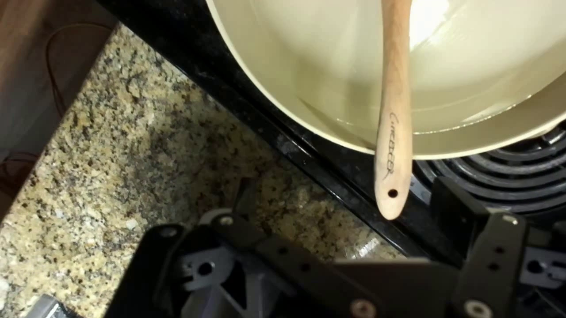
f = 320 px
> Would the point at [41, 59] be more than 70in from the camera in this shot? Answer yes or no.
No.
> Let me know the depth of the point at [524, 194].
28cm.
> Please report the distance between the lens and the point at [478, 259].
9cm.
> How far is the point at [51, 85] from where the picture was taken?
122cm.
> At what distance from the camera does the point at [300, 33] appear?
24cm.
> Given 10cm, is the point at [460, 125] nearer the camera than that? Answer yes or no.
No.
